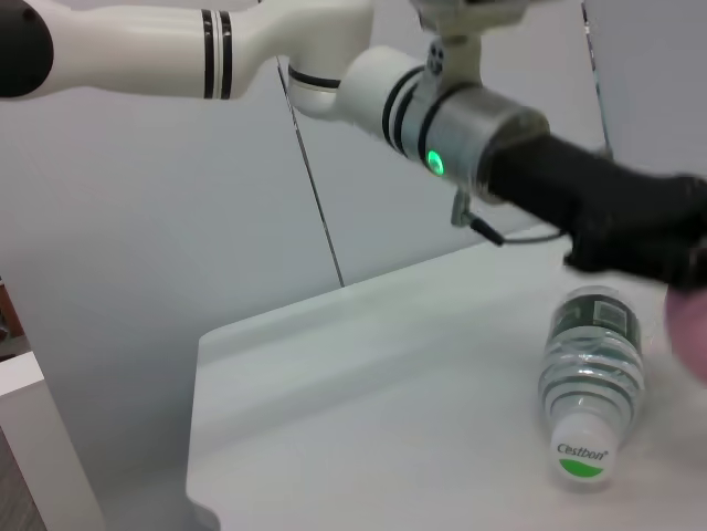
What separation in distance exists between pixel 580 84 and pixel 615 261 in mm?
621

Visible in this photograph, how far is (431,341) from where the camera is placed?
2.042ft

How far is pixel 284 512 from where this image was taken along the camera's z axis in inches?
16.49

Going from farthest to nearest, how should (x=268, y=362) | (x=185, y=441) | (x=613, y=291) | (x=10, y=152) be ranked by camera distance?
1. (x=185, y=441)
2. (x=10, y=152)
3. (x=268, y=362)
4. (x=613, y=291)

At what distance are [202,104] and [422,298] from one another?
35.4cm

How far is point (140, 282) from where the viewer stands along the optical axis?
0.844 m

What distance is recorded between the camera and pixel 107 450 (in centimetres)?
88.6

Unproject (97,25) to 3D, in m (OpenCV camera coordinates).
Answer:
(-0.167, -0.153, 0.428)

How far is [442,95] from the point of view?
16.58 inches

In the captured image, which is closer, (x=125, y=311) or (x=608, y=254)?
(x=608, y=254)

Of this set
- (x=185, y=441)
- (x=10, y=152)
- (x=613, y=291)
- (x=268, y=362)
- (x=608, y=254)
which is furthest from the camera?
(x=185, y=441)

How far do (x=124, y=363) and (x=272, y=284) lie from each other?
212mm

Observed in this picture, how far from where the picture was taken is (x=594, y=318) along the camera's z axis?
1.389 ft

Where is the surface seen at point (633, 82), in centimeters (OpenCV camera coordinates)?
(33.6, -22.7, 83.2)

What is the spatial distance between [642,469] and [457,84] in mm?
248

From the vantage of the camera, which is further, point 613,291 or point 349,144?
point 349,144

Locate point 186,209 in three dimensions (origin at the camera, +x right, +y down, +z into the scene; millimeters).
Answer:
(-218, -72, 838)

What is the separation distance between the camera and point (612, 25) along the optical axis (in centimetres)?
83.5

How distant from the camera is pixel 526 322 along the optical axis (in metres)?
0.606

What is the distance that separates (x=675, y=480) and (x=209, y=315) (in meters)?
0.635

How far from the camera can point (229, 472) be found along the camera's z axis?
486mm

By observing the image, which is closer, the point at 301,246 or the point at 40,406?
the point at 301,246

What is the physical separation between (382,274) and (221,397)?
1.059 ft
